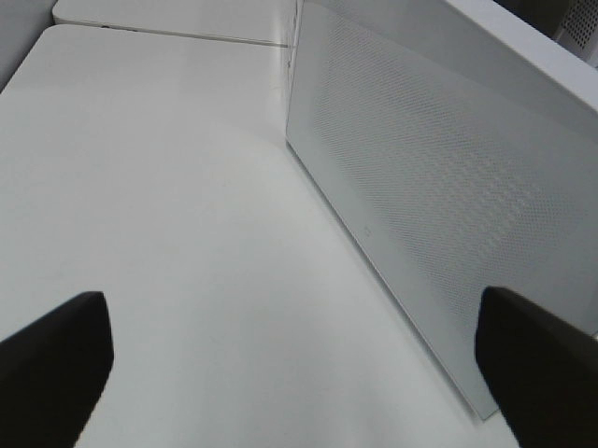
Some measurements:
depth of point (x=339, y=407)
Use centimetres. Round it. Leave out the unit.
35
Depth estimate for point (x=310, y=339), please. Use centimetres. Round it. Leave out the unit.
39
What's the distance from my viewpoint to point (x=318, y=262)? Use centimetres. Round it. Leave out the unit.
44
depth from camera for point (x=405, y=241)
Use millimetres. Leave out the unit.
377
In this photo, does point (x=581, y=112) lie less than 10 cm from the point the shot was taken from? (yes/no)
No
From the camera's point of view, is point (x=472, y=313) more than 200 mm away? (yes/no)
Yes
